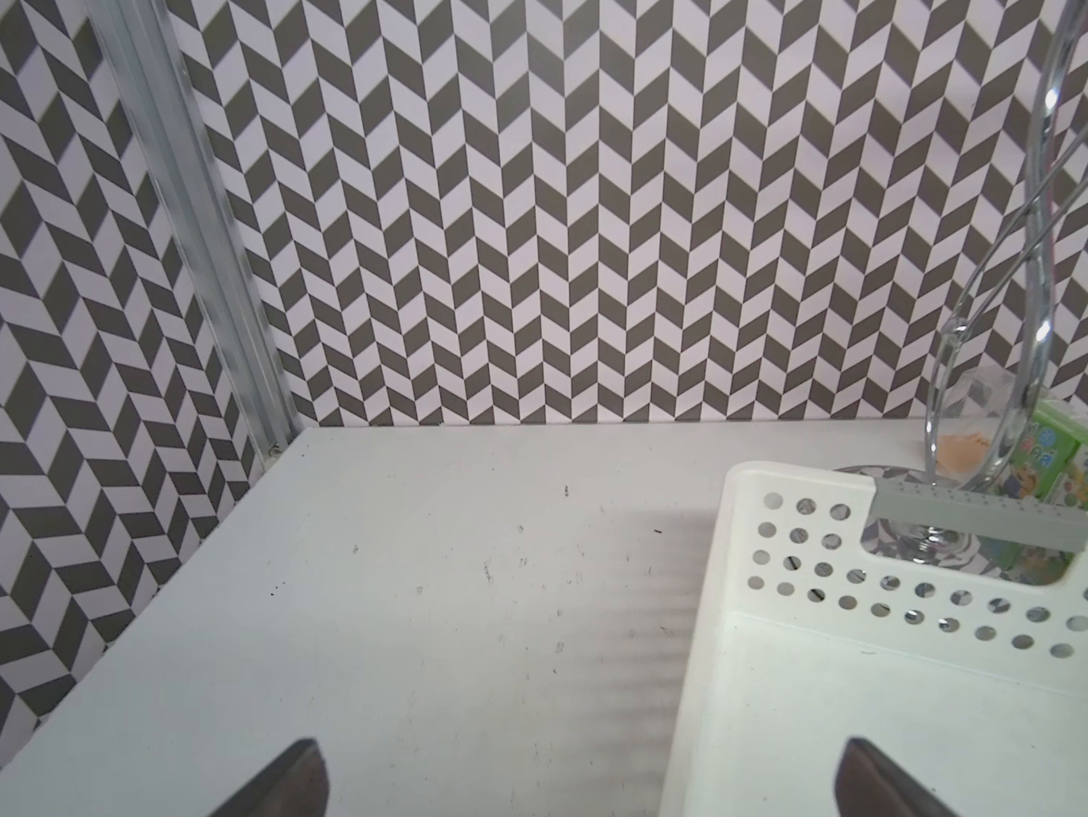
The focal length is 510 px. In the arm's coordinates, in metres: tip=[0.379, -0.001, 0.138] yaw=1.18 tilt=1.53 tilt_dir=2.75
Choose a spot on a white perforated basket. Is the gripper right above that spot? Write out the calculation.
White perforated basket: at (1060, 701)
Where the gripper would land: below the image
Offset right in the image ~ 0.249 m
Offset up in the image ~ 0.102 m
Image right, in the arm's axes = (cos(yaw), sin(yaw)) = (cos(1.18), sin(1.18)) = (0.381, 0.925)
Image up, in the arm's axes = (-sin(yaw), cos(yaw)) = (-0.925, 0.381)
Move = offset right * image right + offset up * image up = 0.249 * (0.381, 0.925) + 0.102 * (-0.925, 0.381) = (0.001, 0.269) m
Target = tip + move = (0.379, -0.001) + (0.001, 0.269) = (0.380, 0.268) m
Length of the move = sqrt(0.001**2 + 0.269**2) = 0.269 m
Lined up (within 0.02 m)? 0.269 >= 0.02, so no
